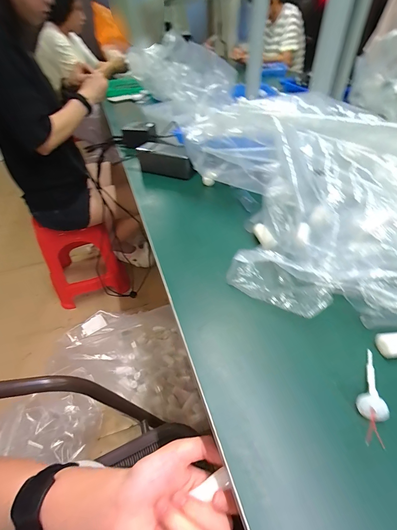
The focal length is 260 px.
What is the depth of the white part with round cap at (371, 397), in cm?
22.9
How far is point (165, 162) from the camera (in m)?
0.57
